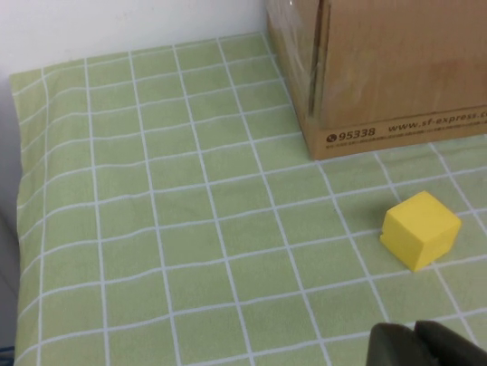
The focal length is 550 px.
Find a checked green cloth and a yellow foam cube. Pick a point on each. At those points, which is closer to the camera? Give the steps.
Checked green cloth: at (180, 273), depth ≈ 42.0 cm
Yellow foam cube: at (421, 229), depth ≈ 37.9 cm
Compare the depths: 37.9 < 42.0
Closer to the camera: yellow foam cube
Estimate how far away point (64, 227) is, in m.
0.462
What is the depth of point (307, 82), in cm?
44.0
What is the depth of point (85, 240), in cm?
45.2
